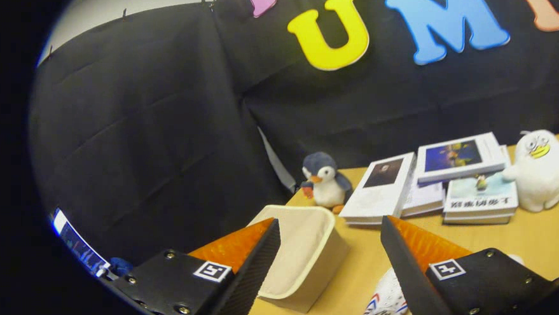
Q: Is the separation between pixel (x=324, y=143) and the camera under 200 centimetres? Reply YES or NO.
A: YES
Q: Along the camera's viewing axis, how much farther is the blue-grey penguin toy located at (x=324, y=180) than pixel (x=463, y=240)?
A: About 33.1 centimetres
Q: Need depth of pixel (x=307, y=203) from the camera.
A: About 82.1 centimetres
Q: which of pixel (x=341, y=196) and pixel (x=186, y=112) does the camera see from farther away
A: Pixel (x=186, y=112)
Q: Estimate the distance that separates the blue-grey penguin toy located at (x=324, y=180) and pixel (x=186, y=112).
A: About 84.7 centimetres
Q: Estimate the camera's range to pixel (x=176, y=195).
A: About 96.8 centimetres
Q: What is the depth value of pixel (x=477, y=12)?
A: About 23.9 centimetres
